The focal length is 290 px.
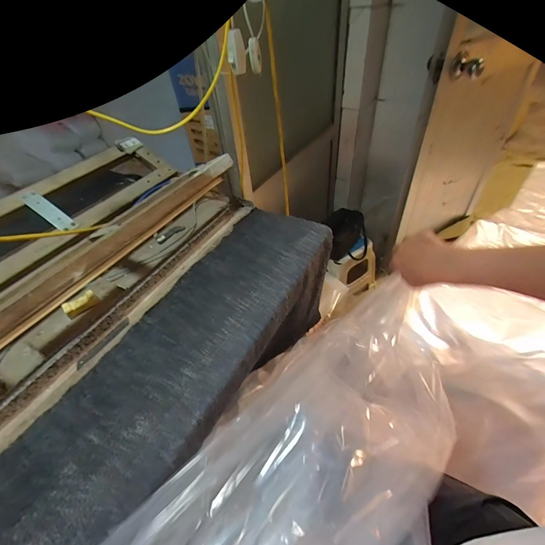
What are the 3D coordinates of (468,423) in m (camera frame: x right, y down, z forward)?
(0.515, 0.396, 0.770)

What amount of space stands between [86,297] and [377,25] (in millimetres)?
1406

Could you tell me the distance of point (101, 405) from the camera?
39.0cm

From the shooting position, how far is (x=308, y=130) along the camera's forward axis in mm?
1327

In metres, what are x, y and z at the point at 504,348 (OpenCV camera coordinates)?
(0.601, 0.198, 0.760)

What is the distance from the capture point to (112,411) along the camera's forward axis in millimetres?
384

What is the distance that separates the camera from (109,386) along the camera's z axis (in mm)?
407

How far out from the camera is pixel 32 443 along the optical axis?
0.362 meters

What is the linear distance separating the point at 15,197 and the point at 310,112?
1094 mm

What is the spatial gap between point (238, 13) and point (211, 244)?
41.4 cm

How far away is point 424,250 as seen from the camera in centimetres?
45.0

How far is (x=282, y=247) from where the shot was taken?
586 mm

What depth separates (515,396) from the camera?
2.365 ft

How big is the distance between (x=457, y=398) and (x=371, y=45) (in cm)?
133.7

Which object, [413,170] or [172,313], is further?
[413,170]

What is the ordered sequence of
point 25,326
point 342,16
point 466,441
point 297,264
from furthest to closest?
point 342,16 > point 466,441 > point 297,264 > point 25,326

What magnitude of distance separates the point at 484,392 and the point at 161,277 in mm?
815

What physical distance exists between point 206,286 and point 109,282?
0.576 feet

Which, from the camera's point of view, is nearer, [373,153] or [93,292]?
[93,292]

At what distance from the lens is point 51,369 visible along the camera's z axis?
0.416 m

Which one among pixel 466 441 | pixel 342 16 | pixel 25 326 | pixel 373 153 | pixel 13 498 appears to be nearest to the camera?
pixel 13 498

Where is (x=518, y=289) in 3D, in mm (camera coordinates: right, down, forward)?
(305, 21, 363)

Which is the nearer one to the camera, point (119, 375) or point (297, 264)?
point (119, 375)
